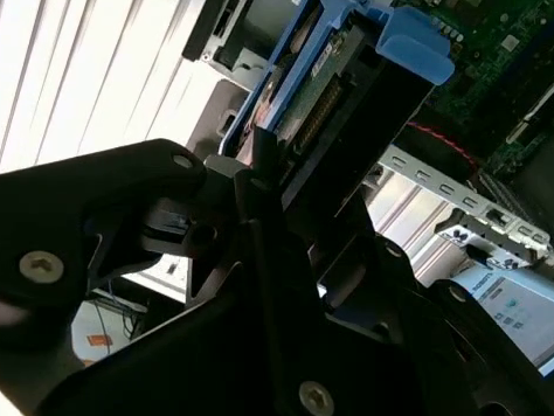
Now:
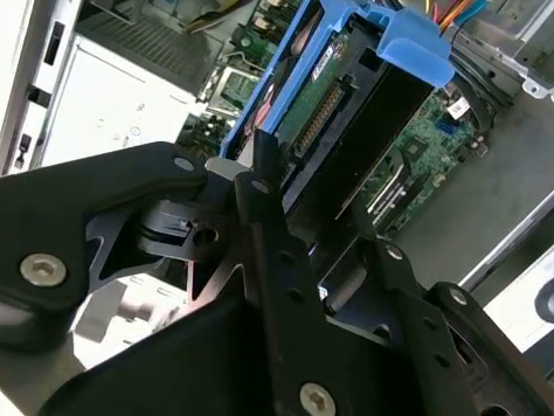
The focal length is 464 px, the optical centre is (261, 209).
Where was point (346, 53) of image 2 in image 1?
moved
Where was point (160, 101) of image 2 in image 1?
out of view
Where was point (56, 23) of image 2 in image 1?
out of view
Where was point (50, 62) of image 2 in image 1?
out of view
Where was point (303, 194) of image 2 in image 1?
moved
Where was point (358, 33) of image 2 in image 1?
moved
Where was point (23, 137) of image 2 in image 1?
out of view
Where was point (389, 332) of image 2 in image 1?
on the gripper
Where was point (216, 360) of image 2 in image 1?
on the gripper
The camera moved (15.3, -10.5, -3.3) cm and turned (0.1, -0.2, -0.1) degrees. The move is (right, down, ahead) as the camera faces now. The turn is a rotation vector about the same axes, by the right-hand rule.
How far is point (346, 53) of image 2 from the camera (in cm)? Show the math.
In image 1: it moved, so can't triangulate
Depth ≈ 12.9 cm
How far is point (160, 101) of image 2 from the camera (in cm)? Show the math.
In image 1: out of view, so can't triangulate
Depth ≈ 29.1 cm
